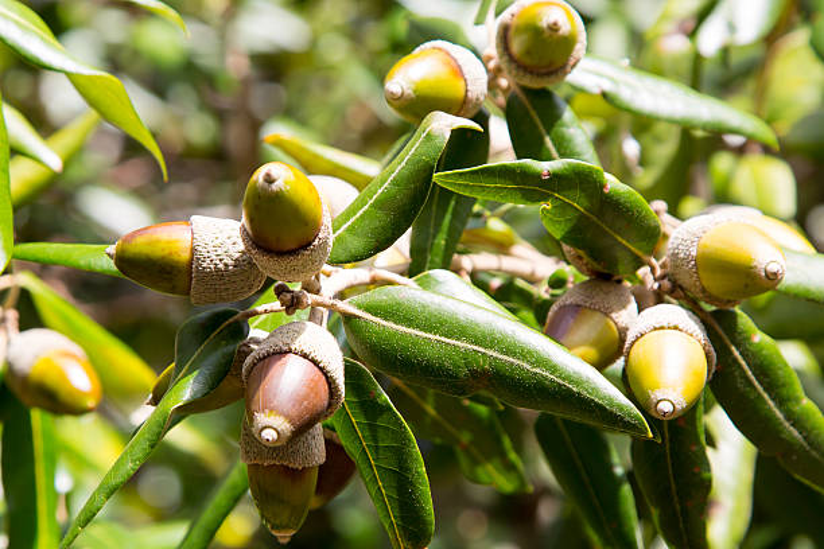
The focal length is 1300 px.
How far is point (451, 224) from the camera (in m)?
0.24
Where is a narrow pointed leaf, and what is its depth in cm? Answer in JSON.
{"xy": [481, 357], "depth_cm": 20.1}
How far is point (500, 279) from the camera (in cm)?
27.4
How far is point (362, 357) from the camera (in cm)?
21.2
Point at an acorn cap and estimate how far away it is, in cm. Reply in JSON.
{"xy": [292, 259], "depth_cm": 19.8}
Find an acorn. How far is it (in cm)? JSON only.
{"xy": [190, 260], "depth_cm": 20.4}
